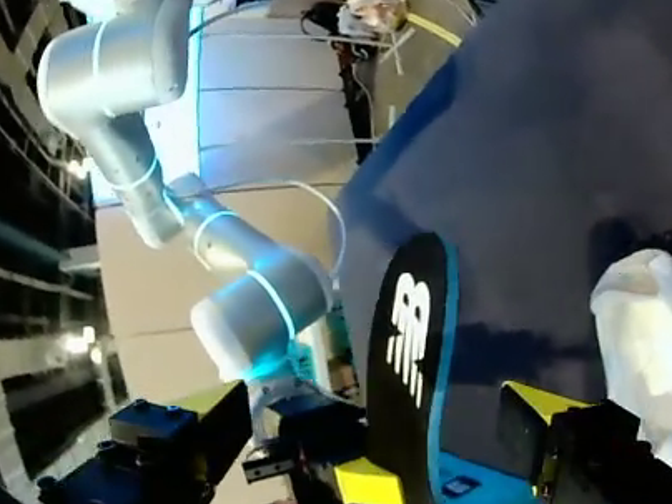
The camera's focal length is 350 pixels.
- extra depth of the spot at [293, 225] over the spot at [629, 163] (centimeters): 202.4
- Distance (the spot at [629, 220], the spot at [293, 225]) (centimeters): 209.2
- depth to the spot at [250, 128] (centimeters): 226.7
- the spot at [375, 476] range from camera (centimeters): 15.4
